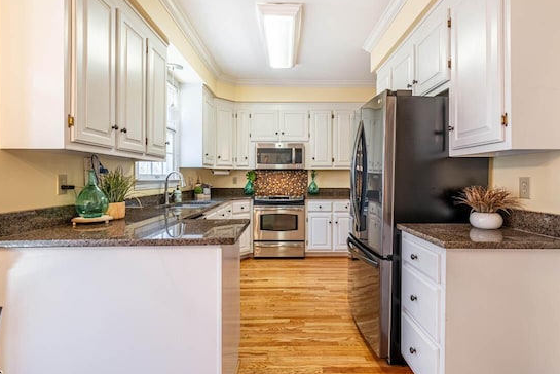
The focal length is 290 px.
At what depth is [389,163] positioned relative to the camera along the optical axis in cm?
175

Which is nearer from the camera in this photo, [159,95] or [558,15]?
[558,15]

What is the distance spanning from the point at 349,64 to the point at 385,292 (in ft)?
9.70

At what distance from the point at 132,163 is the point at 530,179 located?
2797 mm

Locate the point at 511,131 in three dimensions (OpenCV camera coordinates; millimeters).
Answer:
(1049, -255, 1241)

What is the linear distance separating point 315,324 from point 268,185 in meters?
2.73

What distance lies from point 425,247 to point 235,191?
364 cm

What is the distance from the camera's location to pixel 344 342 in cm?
209

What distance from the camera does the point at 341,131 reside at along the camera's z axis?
4441 mm

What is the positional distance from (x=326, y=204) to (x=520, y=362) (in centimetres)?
305

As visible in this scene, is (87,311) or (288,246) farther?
(288,246)

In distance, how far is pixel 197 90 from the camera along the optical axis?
371 centimetres

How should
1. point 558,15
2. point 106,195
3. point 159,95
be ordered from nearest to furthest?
point 558,15
point 106,195
point 159,95

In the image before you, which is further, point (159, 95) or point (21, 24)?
point (159, 95)

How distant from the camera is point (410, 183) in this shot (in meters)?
1.76

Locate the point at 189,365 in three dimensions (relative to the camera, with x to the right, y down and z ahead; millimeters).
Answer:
(-388, 771, 1322)

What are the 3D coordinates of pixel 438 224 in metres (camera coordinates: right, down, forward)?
(0.95, 0.22, 1.69)

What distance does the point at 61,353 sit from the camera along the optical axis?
1.34m

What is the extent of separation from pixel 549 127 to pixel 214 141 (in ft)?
12.1

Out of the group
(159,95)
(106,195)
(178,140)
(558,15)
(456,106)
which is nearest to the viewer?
(558,15)

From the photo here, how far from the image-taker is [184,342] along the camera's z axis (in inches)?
52.0

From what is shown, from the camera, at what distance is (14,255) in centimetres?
132

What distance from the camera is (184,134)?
12.4 ft
